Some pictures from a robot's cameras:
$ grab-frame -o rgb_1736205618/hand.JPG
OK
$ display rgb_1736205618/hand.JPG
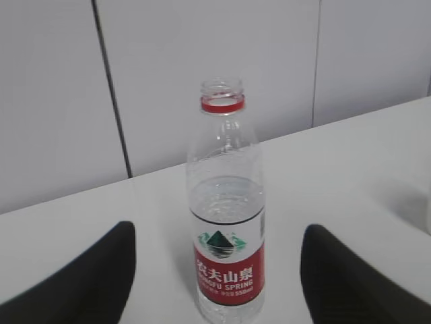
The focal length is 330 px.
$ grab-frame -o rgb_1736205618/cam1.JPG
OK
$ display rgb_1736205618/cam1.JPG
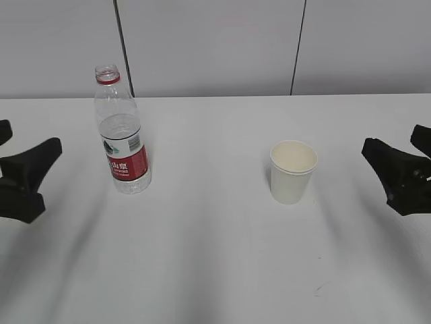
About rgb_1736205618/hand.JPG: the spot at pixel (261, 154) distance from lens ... 55.6 centimetres
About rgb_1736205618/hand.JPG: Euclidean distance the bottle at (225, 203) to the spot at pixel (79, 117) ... 33.1 centimetres
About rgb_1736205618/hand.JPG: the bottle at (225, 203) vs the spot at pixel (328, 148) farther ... The spot at pixel (328, 148)
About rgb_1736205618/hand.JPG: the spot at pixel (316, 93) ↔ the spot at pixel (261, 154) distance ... 17.9 centimetres
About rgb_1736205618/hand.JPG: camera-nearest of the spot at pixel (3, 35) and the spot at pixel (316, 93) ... The spot at pixel (3, 35)
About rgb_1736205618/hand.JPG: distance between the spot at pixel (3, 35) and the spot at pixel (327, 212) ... 44.8 centimetres
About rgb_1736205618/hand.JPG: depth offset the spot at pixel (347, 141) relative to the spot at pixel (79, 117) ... 9.5 centimetres
